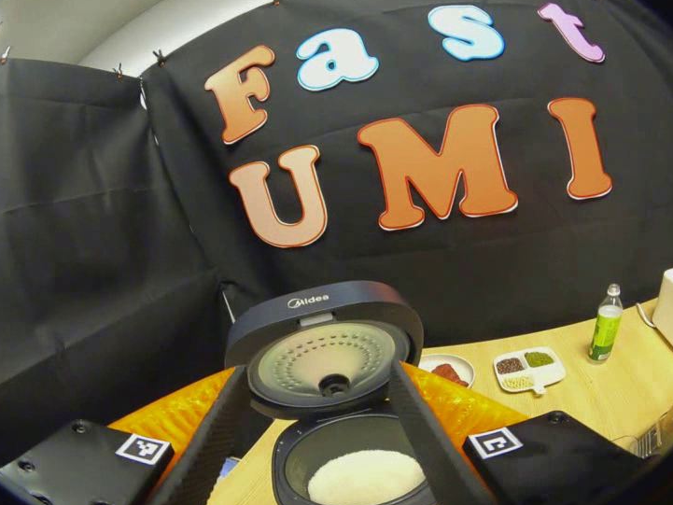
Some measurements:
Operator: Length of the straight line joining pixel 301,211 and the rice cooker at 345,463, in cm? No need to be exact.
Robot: 76 cm
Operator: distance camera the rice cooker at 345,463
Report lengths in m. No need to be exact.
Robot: 0.37 m
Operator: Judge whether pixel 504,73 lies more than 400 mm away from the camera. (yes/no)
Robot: yes
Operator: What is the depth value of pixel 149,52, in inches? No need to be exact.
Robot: 36 in
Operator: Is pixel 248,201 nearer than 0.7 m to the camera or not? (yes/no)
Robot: no
